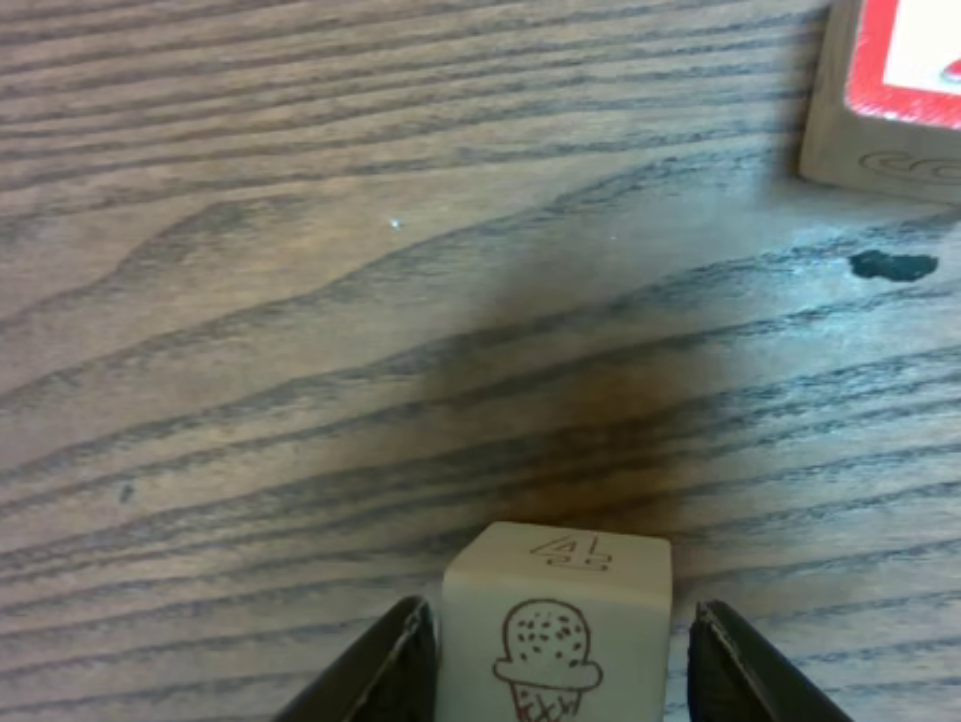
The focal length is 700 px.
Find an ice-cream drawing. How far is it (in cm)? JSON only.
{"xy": [548, 671], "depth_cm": 8.8}
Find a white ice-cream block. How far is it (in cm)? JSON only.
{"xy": [556, 591], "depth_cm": 8.8}
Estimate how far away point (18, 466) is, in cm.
13.6
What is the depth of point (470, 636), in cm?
8.9
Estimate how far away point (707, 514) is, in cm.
11.6
